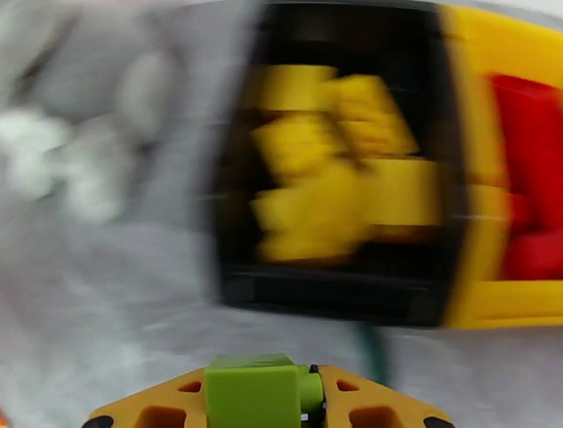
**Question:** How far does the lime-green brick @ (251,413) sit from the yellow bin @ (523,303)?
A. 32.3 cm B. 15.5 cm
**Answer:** B.

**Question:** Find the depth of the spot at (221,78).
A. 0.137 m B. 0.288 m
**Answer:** B.

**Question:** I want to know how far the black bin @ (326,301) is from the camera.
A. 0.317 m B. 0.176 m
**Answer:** B.

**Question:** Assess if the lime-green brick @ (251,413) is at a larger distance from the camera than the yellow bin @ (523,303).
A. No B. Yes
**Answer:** A.

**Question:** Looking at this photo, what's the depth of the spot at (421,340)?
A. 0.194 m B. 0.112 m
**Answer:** A.

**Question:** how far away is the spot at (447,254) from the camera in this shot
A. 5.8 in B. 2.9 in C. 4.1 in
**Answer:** A.

